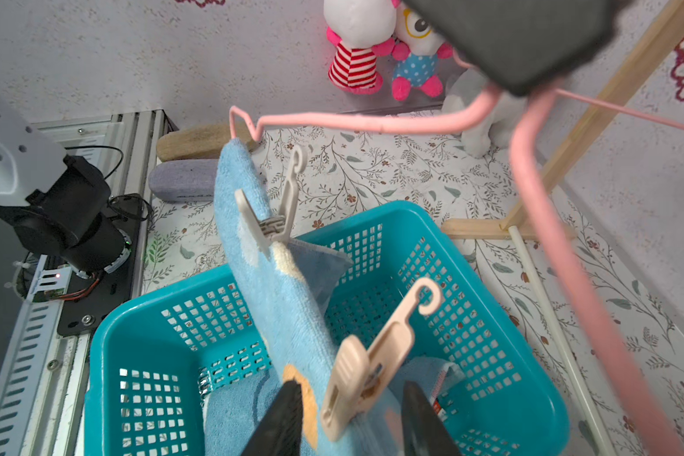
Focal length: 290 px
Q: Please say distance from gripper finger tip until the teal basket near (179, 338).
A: 0.295 meters
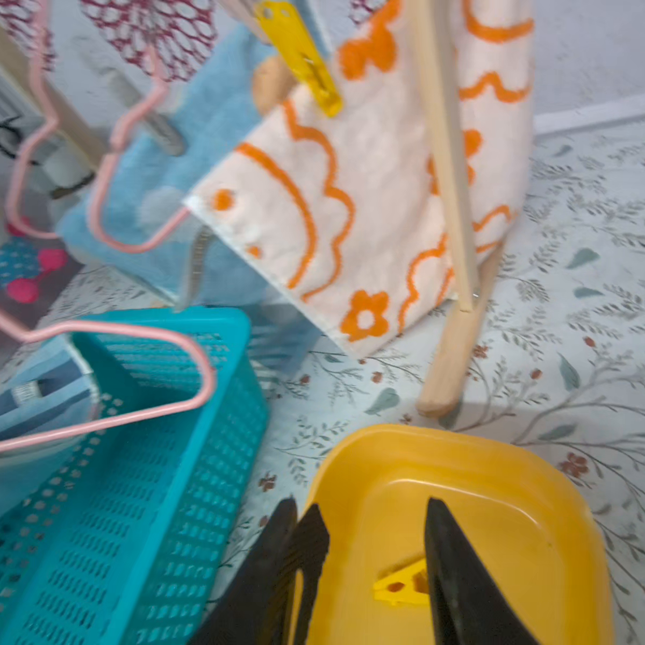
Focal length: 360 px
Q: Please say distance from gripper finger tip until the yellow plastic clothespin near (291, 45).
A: 0.200 meters
